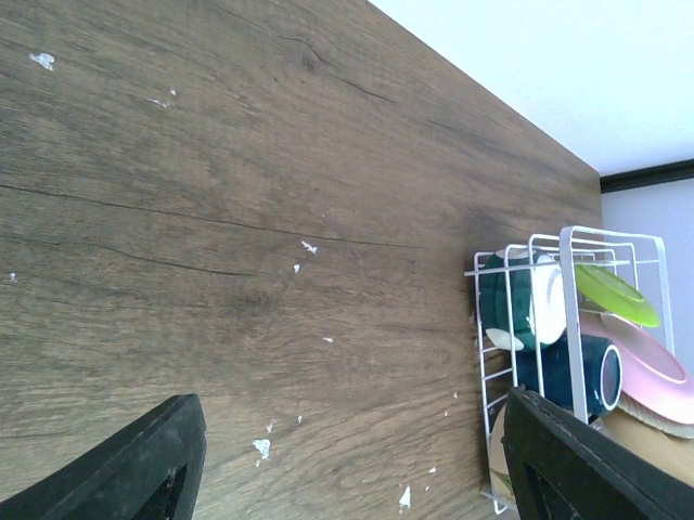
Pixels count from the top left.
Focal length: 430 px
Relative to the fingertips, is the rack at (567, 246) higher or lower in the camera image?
Higher.

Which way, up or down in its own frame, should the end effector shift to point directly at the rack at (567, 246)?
Down.

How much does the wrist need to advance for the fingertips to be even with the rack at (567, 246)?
About 26.7 cm.

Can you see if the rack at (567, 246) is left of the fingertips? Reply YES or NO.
NO.

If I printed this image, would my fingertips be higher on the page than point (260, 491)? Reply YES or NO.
YES.

